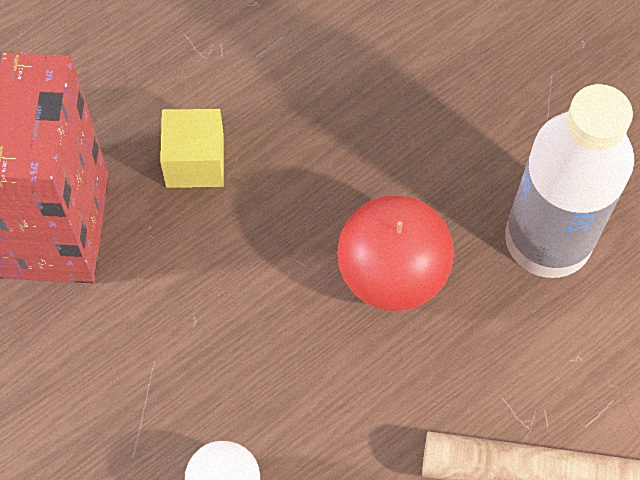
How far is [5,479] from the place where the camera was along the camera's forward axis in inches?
27.85

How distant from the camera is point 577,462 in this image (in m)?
0.69

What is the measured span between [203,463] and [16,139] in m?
0.19

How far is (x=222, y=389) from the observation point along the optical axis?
72.9 centimetres

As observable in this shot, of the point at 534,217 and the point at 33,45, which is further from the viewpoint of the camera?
the point at 33,45

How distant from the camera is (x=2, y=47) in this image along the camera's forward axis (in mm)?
819

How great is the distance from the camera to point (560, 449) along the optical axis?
2.288 ft

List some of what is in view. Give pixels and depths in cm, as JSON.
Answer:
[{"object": "bottle", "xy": [571, 183], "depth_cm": 65.7}]

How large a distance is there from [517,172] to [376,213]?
119 millimetres

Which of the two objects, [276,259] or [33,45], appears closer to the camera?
[276,259]

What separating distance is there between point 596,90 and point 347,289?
19.7 cm

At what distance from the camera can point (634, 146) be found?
79.4 cm

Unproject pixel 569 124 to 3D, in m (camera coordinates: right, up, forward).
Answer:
(0.123, 0.057, 0.637)

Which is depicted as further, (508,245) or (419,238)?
(508,245)

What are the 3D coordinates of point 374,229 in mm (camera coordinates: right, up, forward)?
(30, 6, 706)

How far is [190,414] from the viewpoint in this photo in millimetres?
723

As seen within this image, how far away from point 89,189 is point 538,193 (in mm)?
248

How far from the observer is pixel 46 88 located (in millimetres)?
650
